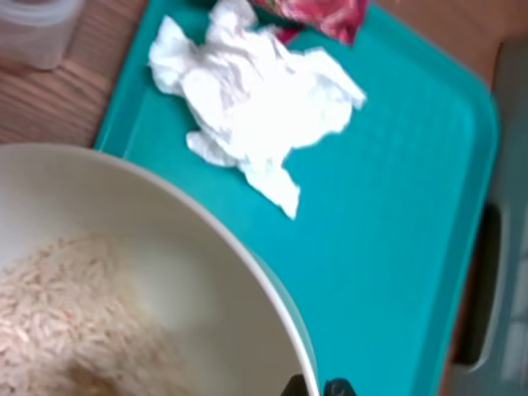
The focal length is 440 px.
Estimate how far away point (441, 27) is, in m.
0.385
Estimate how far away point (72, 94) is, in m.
0.252
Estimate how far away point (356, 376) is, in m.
0.348
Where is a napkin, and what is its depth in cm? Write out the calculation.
Pixel: (272, 98)
Endpoints: (158, 37), (317, 140)
Apparent span = √((317 − 158)² + (140 − 37)²) = 189 px
Physical span ≈ 11.7 cm
Depth = focal length × physical span / apparent span = 440 × 11.7 / 189 = 27.2 cm
